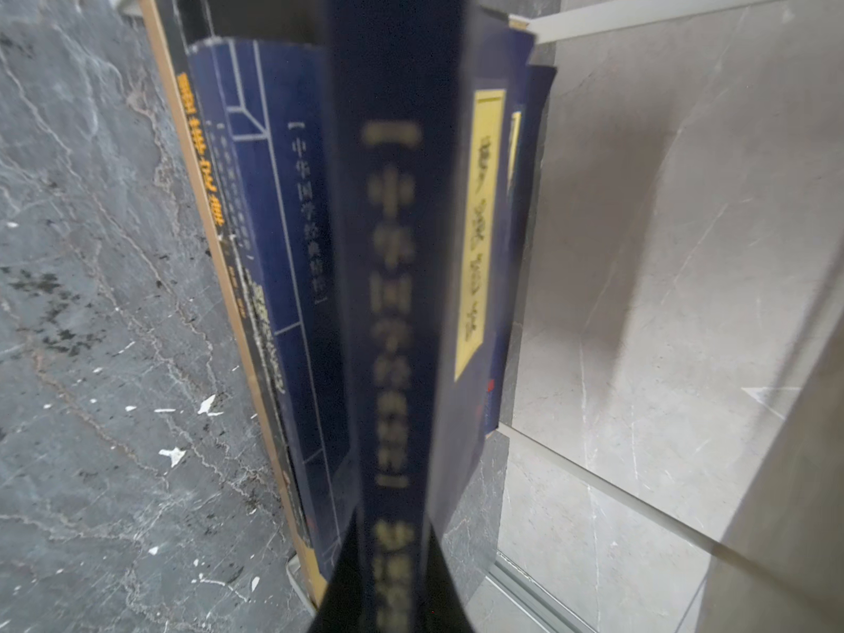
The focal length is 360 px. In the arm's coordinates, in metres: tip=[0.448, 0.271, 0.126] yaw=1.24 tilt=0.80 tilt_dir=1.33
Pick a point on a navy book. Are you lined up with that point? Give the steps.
Navy book: at (256, 80)
Going straight down, the gripper lands at: (294, 435)
Gap right in the picture ≈ 0.000 m
Gap up in the picture ≈ 0.099 m
Picture right, in the arm's axes = (cos(yaw), sin(yaw)) = (cos(1.24), sin(1.24)) = (0.325, 0.946)
Picture up, in the arm's axes = (-sin(yaw), cos(yaw)) = (-0.946, 0.325)
Move = gap right · picture right + gap up · picture up = 0.000 · (0.325, 0.946) + 0.099 · (-0.946, 0.325) = (-0.094, 0.032) m
New position = tip + move = (0.448, 0.271) + (-0.094, 0.032) = (0.354, 0.303) m
Length of the move = √((-0.094)² + 0.032²) = 0.099 m
Lined up (within 0.02 m)? 0.099 ≥ 0.02, so no
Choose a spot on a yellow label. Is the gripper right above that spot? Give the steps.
Yellow label: at (488, 108)
Going straight down, the gripper lands at: (294, 435)
Gap right in the picture ≈ 0.056 m
Gap up in the picture ≈ 0.096 m
Picture right, in the arm's axes = (cos(yaw), sin(yaw)) = (cos(1.24), sin(1.24)) = (0.325, 0.946)
Picture up, in the arm's axes = (-sin(yaw), cos(yaw)) = (-0.946, 0.325)
Move = gap right · picture right + gap up · picture up = 0.056 · (0.325, 0.946) + 0.096 · (-0.946, 0.325) = (-0.073, 0.084) m
New position = tip + move = (0.448, 0.271) + (-0.073, 0.084) = (0.375, 0.355) m
Length of the move = √((-0.073)² + 0.084²) = 0.111 m
Lined up (within 0.02 m)? 0.111 ≥ 0.02, so no
